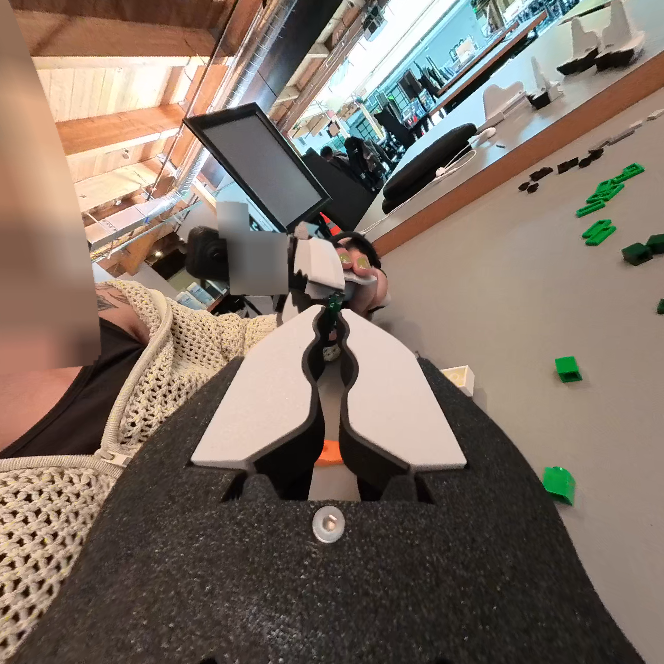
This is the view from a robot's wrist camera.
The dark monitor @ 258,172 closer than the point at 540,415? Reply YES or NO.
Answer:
NO.
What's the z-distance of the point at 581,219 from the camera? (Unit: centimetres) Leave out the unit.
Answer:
21.8
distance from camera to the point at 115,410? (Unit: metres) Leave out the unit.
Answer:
0.239
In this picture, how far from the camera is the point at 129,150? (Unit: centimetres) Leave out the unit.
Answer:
472.9
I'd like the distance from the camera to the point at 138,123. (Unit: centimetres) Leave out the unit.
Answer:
420.9
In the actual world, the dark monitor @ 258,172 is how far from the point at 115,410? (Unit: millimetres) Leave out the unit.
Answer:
617
